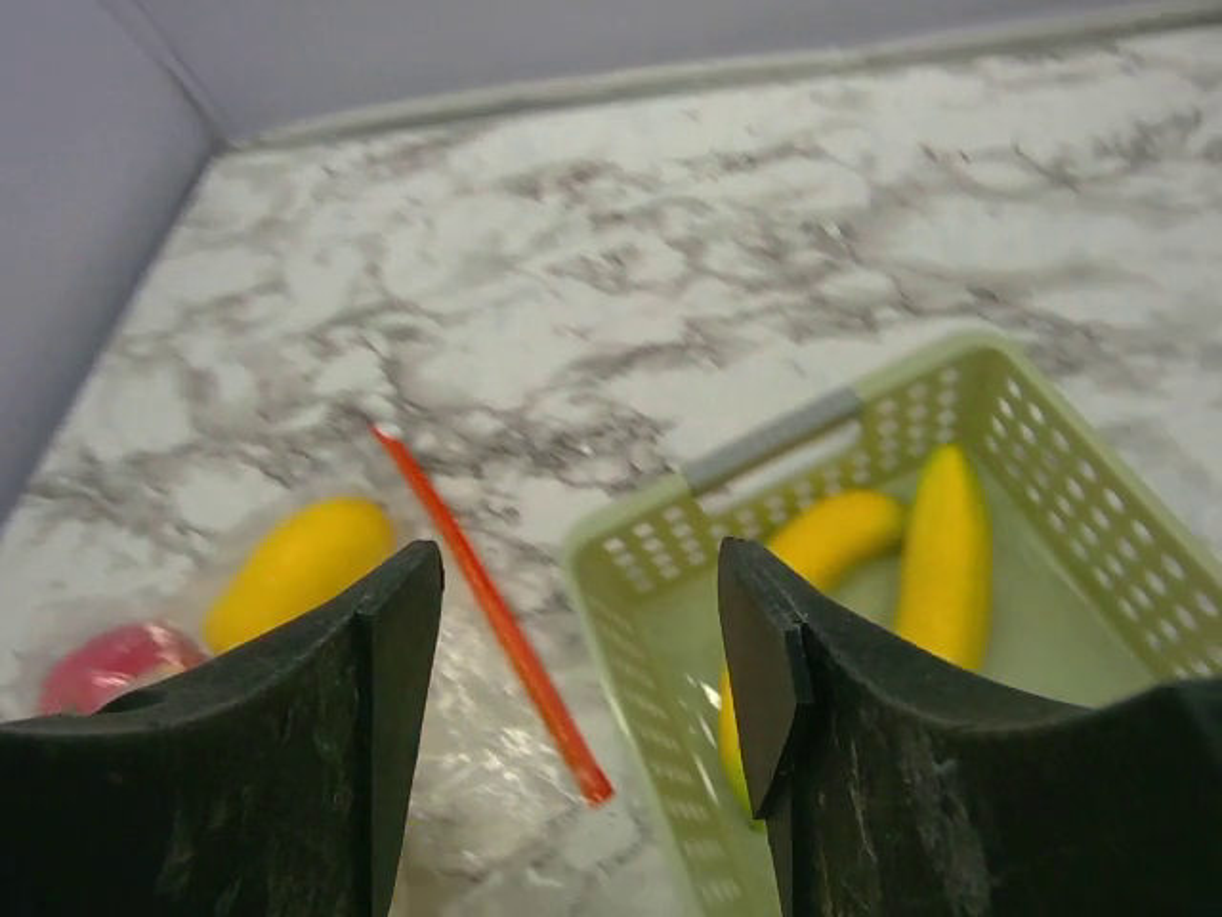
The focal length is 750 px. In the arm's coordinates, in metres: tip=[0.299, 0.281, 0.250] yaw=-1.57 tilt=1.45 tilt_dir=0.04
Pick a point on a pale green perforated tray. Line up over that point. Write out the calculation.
Pale green perforated tray: pixel (1104, 591)
Spot straight below the gripper: (759, 759)
Offset right in the picture ≈ 0.152 m
Offset up in the picture ≈ 0.052 m
Picture right, in the arm's axes = (cos(yaw), sin(yaw)) = (cos(-1.57), sin(-1.57)) = (0.001, -1.000)
Picture up, in the arm's axes = (-sin(yaw), cos(yaw)) = (1.000, 0.001)
Move = offset right × picture right + offset up × picture up = 0.152 × (0.001, -1.000) + 0.052 × (1.000, 0.001) = (0.052, -0.152) m
New position = tip + move = (0.299, 0.281) + (0.052, -0.152) = (0.351, 0.129) m
Length of the move = √(0.052² + (-0.152)²) = 0.161 m
Lined up before moving (within 0.02 m)? 0.161 ≥ 0.02, so no
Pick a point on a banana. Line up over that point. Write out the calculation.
Banana: pixel (948, 543)
Spot straight below the gripper: (759, 759)
Offset right in the picture ≈ 0.094 m
Offset up in the picture ≈ 0.073 m
Picture right, in the arm's axes = (cos(yaw), sin(yaw)) = (cos(-1.57), sin(-1.57)) = (0.001, -1.000)
Picture up, in the arm's axes = (-sin(yaw), cos(yaw)) = (1.000, 0.001)
Move = offset right × picture right + offset up × picture up = 0.094 × (0.001, -1.000) + 0.073 × (1.000, 0.001) = (0.073, -0.094) m
New position = tip + move = (0.299, 0.281) + (0.073, -0.094) = (0.372, 0.187) m
Length of the move = √(0.073² + (-0.094)²) = 0.119 m
Lined up before moving (within 0.02 m)? 0.119 ≥ 0.02, so no
